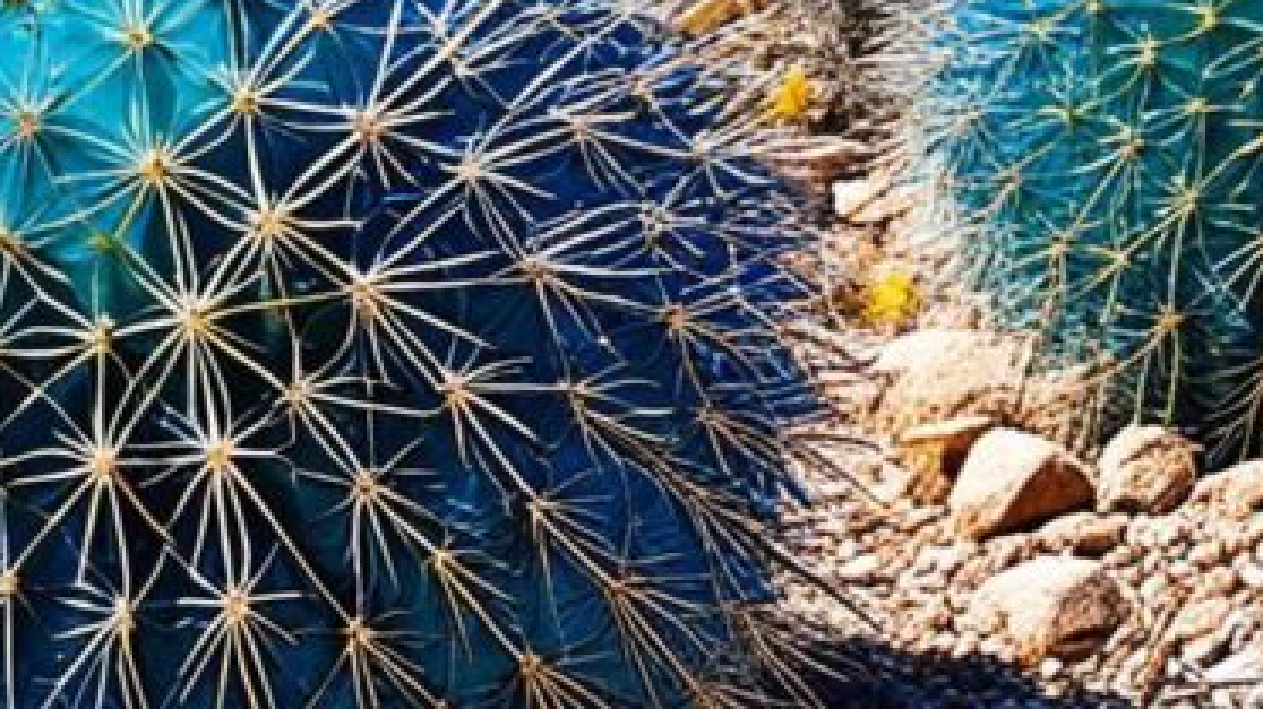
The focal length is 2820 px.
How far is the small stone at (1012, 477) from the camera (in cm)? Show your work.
Endpoints: (948, 493), (1094, 492)
Real size ≈ 21.6 cm
Size in the image = √((1094 − 948)² + (493 − 492)²) = 146 px
Depth = focal length × real size ÷ size in the image = 2820 × 21.6 ÷ 146 = 417.2 cm
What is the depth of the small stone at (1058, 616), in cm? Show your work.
Endpoints: (967, 608), (1131, 608)
Real size ≈ 22.0 cm
Size in the image = 1131 − 967 = 164 px
Depth = focal length × real size ÷ size in the image = 2820 × 22.0 ÷ 164 = 378.3 cm
